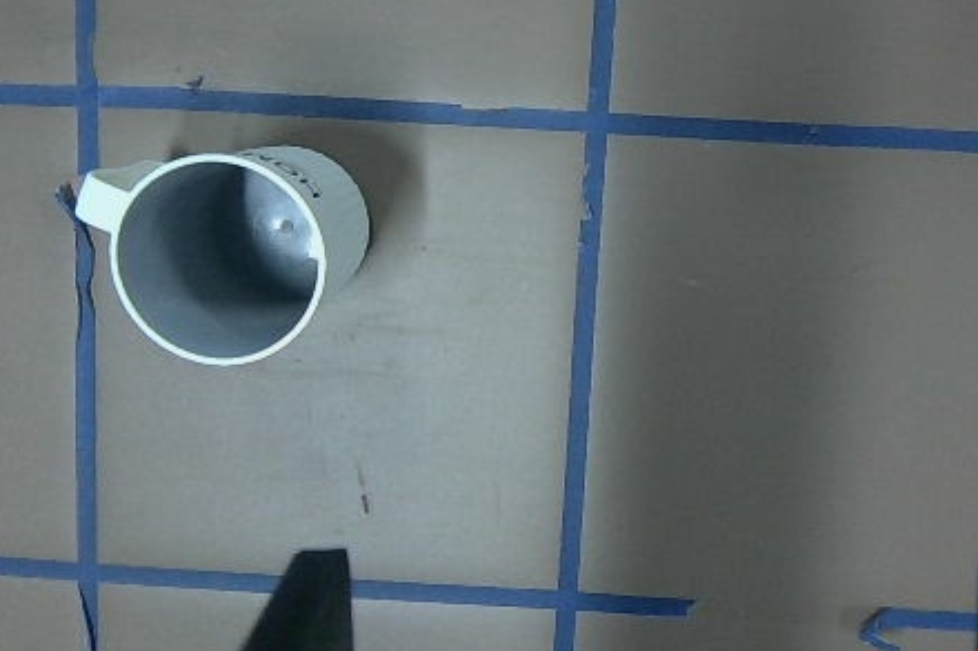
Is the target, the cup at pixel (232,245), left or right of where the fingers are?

My answer: left.

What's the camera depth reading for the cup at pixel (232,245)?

19.4 inches, roughly.

